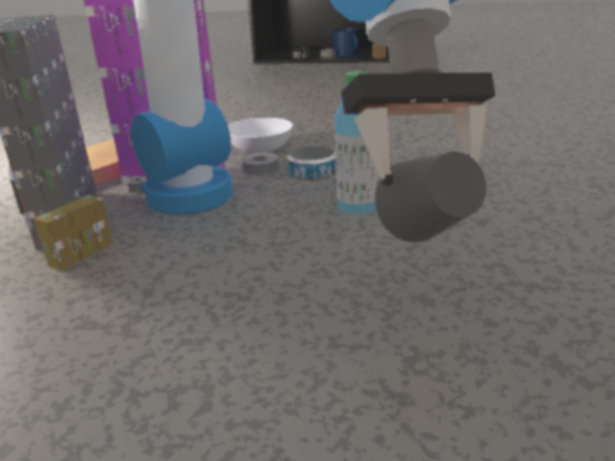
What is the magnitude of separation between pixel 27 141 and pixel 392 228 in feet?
1.576

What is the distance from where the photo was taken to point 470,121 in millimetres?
561

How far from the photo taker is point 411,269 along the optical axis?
0.700 meters

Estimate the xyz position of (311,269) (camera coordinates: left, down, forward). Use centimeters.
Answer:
(-0.5, 4.8, 71.4)

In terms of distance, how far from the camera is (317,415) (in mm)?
488

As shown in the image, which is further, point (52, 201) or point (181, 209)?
point (181, 209)

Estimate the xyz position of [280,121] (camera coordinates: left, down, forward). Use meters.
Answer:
(0.054, -0.219, 1.192)

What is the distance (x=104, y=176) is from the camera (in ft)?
3.400

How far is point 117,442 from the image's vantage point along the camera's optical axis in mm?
475

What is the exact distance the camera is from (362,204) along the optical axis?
85.1 centimetres

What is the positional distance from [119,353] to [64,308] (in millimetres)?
127

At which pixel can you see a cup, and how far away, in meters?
(430, 195), 0.503 meters

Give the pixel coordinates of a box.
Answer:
(34, 113)

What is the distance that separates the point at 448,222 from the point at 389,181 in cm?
6.5

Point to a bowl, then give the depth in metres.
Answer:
(259,129), 1.206 metres

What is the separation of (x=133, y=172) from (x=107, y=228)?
0.241m

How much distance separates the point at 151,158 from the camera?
87.7 cm

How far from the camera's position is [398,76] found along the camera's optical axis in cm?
53.2

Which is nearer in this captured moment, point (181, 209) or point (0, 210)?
point (181, 209)

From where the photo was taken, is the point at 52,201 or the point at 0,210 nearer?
the point at 52,201
